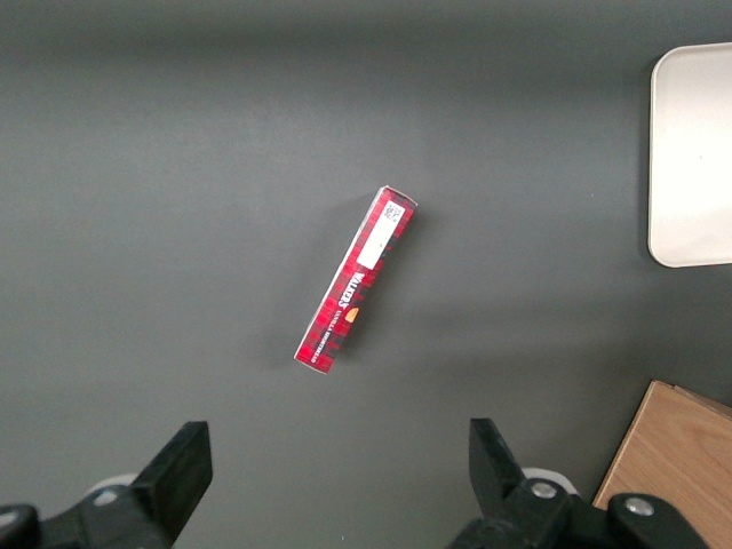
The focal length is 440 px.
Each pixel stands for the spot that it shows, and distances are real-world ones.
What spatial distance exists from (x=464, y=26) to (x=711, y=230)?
39.7 centimetres

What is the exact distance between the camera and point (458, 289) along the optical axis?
563mm

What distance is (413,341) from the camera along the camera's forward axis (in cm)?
57.3

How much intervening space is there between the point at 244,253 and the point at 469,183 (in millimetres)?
292

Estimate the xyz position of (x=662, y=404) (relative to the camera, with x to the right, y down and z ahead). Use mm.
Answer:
(367, 155, 551)

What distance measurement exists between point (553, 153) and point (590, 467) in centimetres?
42.4

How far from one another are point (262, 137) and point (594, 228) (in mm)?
424

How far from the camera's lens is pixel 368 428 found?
23.26 inches

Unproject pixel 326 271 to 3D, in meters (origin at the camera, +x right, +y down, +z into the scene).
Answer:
(-0.054, -0.011, 0.558)

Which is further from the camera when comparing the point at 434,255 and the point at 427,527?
the point at 427,527

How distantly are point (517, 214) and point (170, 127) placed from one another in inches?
17.12

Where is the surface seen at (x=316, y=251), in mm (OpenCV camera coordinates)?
(-66, -37, 554)

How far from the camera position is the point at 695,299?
56.9 centimetres

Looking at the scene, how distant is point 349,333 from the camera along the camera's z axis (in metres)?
0.57

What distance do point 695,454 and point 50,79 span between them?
33.77 inches

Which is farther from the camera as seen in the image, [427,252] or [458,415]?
[458,415]

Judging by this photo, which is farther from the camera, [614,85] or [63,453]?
[63,453]

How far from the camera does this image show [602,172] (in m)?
0.54

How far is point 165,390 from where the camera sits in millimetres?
581

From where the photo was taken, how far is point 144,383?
57.9 centimetres

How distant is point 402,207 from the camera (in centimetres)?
46.5
